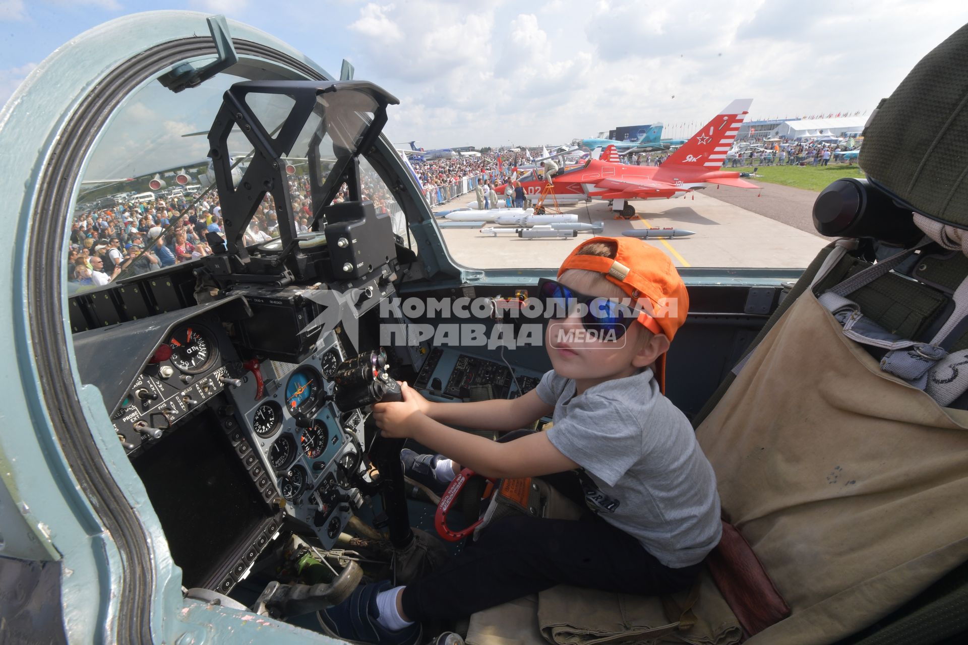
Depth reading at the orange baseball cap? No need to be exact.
0.68 m

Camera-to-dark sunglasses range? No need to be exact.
0.71 m

